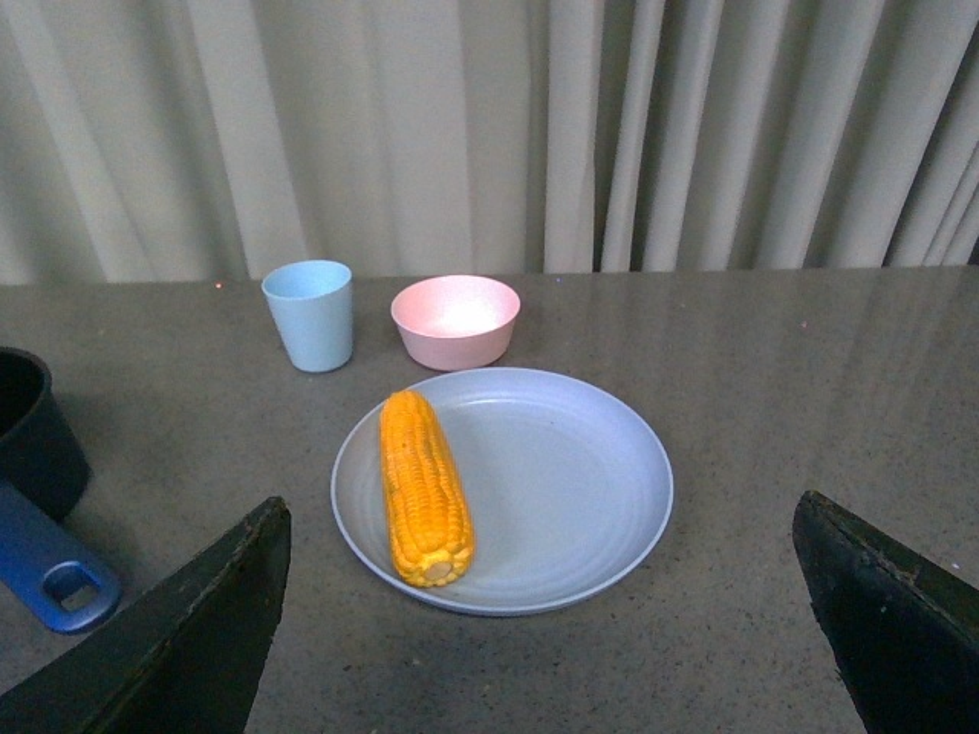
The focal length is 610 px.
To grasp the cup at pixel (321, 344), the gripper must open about 0.064 metres.
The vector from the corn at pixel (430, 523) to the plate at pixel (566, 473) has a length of 0.123 metres.
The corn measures 0.046 metres across.
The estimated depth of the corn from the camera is 0.338 metres.
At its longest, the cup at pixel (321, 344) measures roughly 0.101 metres.
